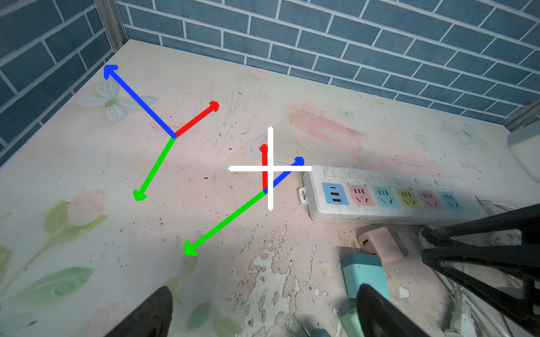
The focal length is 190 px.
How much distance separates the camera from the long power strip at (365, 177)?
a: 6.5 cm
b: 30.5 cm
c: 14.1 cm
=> b
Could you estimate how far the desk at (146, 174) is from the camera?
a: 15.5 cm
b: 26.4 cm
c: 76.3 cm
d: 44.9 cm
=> b
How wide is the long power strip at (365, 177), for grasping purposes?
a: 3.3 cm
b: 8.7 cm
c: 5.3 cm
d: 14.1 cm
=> b
